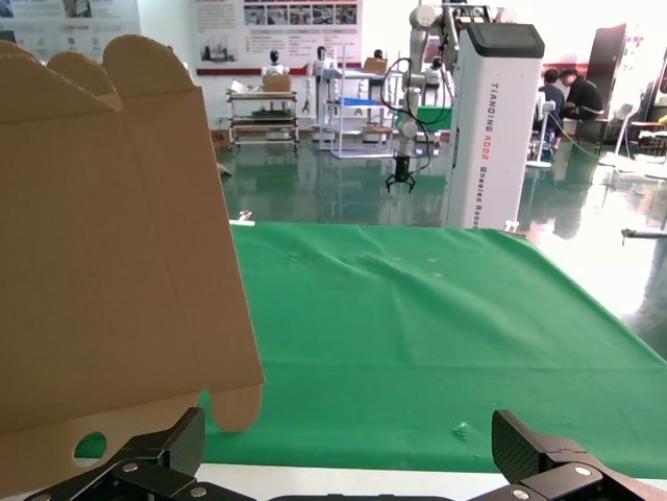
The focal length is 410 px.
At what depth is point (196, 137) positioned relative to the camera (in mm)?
237

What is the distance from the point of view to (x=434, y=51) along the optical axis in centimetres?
222.3

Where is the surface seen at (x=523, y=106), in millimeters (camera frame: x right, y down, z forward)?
(755, -583, 1627)

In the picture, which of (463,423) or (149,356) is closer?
(149,356)

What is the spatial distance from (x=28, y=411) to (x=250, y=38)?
5.988 meters

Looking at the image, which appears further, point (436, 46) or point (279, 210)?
point (279, 210)

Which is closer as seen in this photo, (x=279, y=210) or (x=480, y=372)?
(x=480, y=372)

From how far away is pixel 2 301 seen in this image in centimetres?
25.4

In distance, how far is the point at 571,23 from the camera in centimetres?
526.3

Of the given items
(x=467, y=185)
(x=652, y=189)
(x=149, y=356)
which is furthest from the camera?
(x=652, y=189)

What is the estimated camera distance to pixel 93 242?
0.250m

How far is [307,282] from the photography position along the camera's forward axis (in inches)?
24.22

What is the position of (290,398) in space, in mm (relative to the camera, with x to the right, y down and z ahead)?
(-42, 135, 379)

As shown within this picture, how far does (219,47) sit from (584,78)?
4850 mm

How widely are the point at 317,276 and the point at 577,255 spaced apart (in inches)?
101.92

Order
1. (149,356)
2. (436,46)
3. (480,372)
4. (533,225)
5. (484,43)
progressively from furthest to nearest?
(533,225) > (436,46) > (484,43) > (480,372) > (149,356)

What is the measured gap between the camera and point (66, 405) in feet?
0.991

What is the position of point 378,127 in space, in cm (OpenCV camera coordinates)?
(53.9, -155.2, 509.9)

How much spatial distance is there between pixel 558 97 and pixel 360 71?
8.455ft

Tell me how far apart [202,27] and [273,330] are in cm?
596.9

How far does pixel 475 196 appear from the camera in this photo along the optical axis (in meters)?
1.783

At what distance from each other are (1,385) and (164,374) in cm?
10.7

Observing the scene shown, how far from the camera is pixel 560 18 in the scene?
5238 mm
